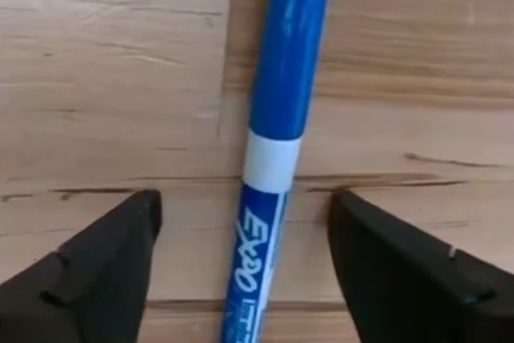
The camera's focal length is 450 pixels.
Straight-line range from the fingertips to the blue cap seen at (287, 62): 4 cm.
